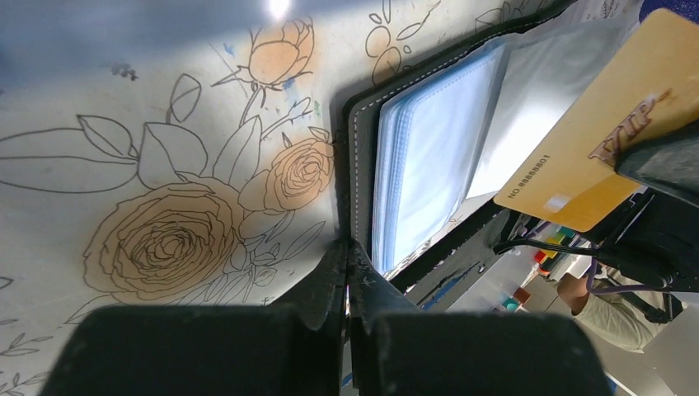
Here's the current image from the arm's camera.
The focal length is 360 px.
left/right shift for the card: 11 centimetres to the right
gripper approach offset of the card: 3 centimetres
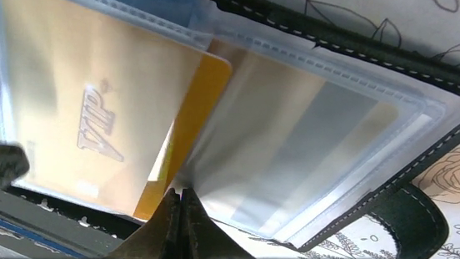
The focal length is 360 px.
left/right shift for the card holder seen at (340, 112): 4 centimetres to the right
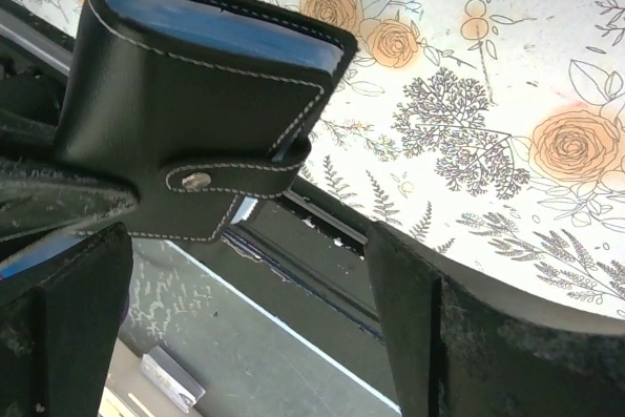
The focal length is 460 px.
left/right shift for the card holder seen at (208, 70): 1 centimetre to the left
